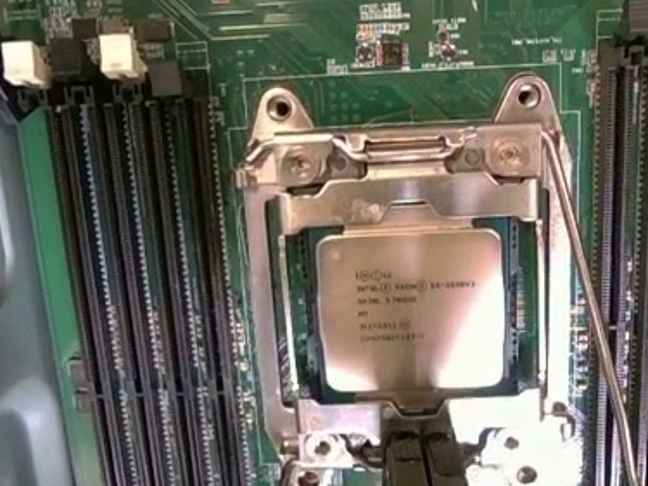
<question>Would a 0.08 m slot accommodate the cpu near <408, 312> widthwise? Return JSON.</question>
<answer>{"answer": true}</answer>
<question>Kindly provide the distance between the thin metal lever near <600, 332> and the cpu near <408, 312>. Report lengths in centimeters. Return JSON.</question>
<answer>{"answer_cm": 4.7}</answer>
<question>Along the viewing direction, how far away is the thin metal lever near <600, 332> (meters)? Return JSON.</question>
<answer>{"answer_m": 0.163}</answer>
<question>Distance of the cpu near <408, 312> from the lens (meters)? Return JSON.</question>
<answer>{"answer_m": 0.158}</answer>
